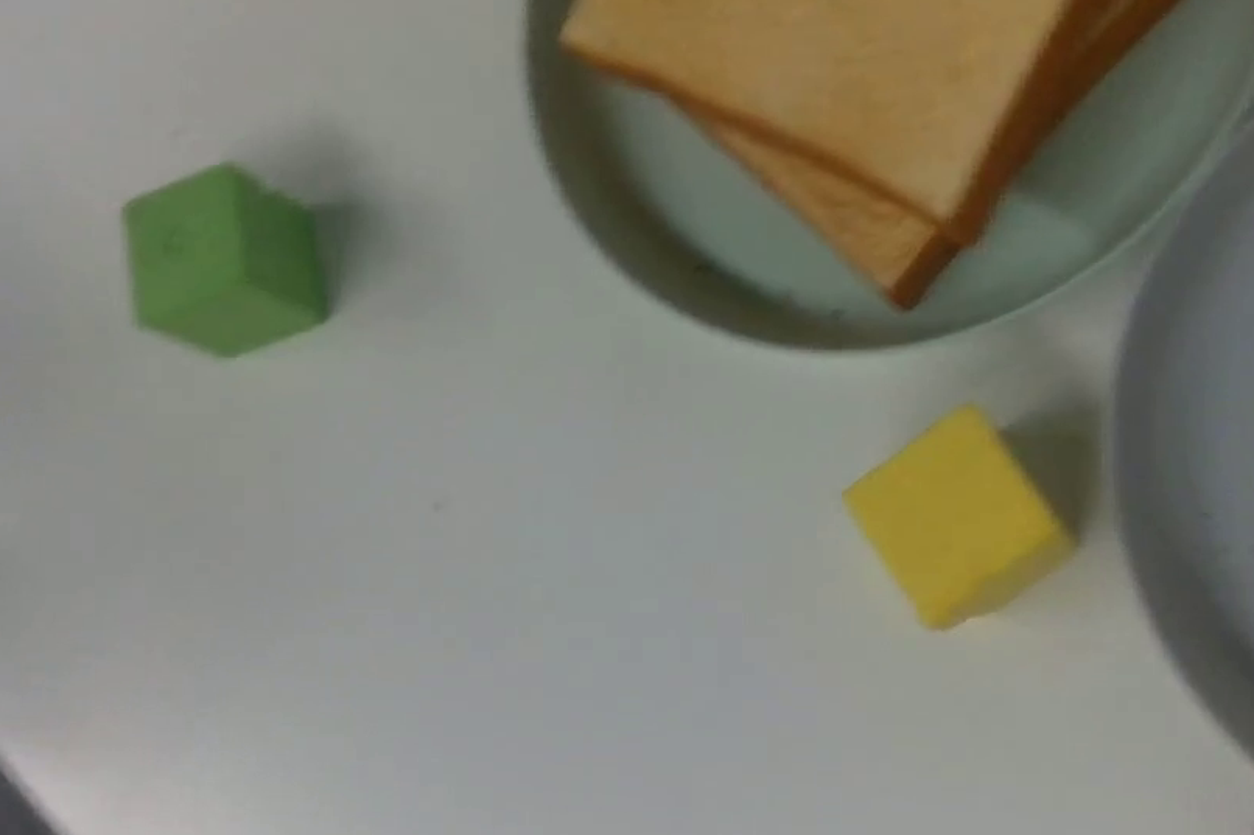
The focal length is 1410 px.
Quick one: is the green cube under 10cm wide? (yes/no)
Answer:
yes
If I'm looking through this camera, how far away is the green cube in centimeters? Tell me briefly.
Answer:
In this image, the depth of the green cube is roughly 36.4cm.
